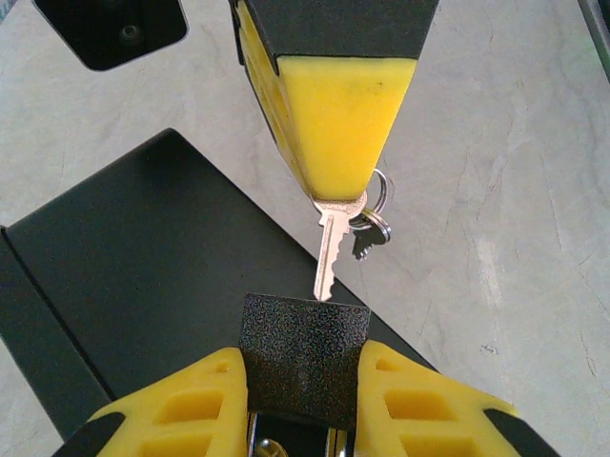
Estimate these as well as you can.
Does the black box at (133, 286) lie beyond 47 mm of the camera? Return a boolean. True
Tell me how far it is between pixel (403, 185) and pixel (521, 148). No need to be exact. From pixel (403, 185) to pixel (521, 148) it is 129 mm.
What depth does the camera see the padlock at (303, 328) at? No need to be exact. The range from the camera to the padlock at (303, 328) is 88 mm.
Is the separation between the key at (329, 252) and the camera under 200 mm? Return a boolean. True
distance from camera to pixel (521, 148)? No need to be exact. The image puts pixel (521, 148) at a depth of 361 mm.
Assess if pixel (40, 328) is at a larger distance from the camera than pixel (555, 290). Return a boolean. False
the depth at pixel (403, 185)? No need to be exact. From where the picture was taken, pixel (403, 185) is about 342 mm away.
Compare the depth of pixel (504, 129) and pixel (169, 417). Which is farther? Seen from the camera, of pixel (504, 129) and pixel (169, 417) the further one is pixel (504, 129).
